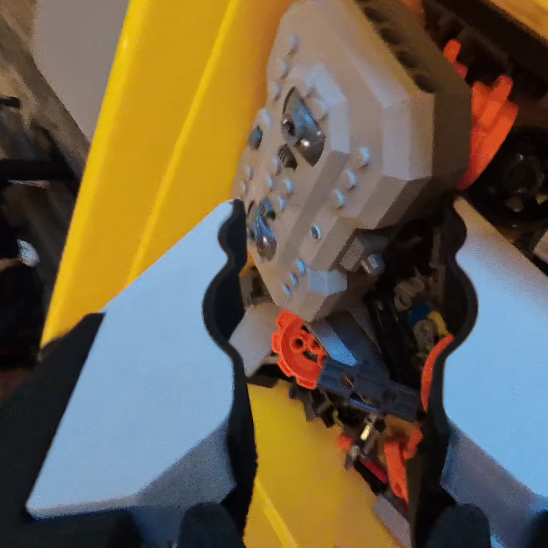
1. How far back from the lens is the spot at (444, 368)?
7.7 centimeters
2. which is deeper the spot at (384, 58) or the spot at (13, 282)
the spot at (13, 282)
3. Looking at this photo, what's the depth of the spot at (261, 469)?
21.8 centimeters
4. 4 centimeters — is the spot at (482, 411) closer than that to the camera? Answer yes or no.
no
5. Work out which of the spot at (177, 516) and the spot at (395, 466) is closer to the camera.
the spot at (177, 516)
6. How far apart are the spot at (177, 516) and the spot at (395, 466) in real space, point to point?
15.6 centimeters
7. Based on this photo, what's the distance between the spot at (13, 282) and the spot at (482, 411)?
292.1 centimeters
8. Give me the direct distance from the spot at (444, 368) to the spot at (384, 58).
7.3 centimeters
